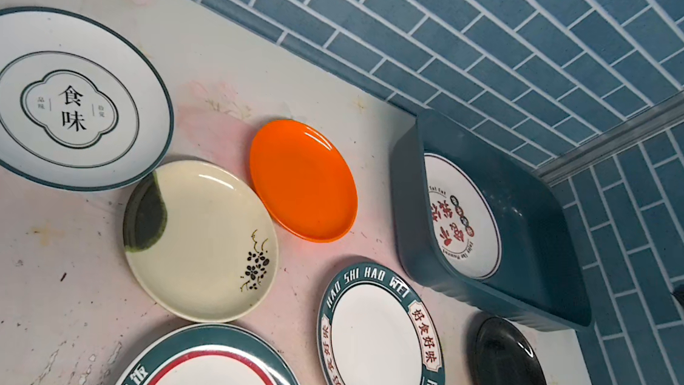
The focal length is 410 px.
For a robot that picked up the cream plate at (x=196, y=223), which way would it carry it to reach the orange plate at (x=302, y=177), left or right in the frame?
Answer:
right
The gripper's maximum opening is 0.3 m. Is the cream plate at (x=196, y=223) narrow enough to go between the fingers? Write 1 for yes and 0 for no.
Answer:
1
